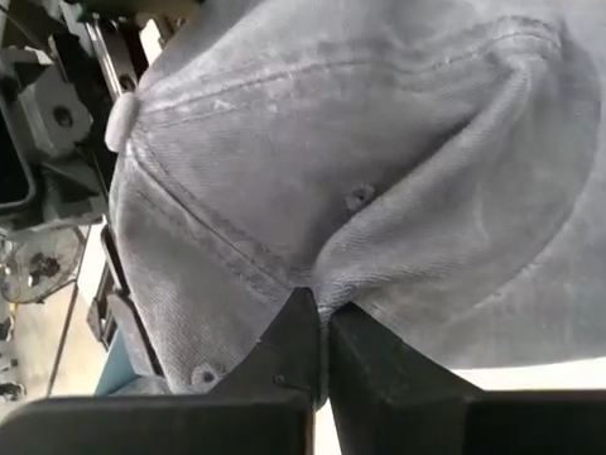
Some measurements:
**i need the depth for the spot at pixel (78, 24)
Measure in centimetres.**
14.1 centimetres

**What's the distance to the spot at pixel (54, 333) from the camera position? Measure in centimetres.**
302.2 centimetres

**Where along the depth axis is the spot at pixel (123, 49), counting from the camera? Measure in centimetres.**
14.4 centimetres

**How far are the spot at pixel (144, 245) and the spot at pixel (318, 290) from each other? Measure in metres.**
0.055 metres

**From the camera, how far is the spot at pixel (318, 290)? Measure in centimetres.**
10.7 centimetres

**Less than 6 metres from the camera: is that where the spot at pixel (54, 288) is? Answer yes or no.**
Yes

